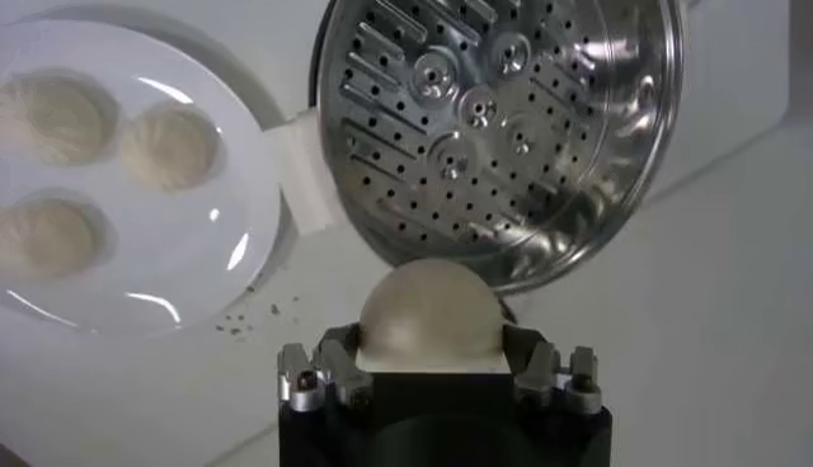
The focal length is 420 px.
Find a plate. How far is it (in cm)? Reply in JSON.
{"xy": [191, 239], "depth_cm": 47.0}
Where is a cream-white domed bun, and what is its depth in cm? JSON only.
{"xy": [46, 231], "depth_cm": 41.1}
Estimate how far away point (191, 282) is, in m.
0.485
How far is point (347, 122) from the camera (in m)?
0.345
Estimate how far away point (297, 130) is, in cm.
28.8
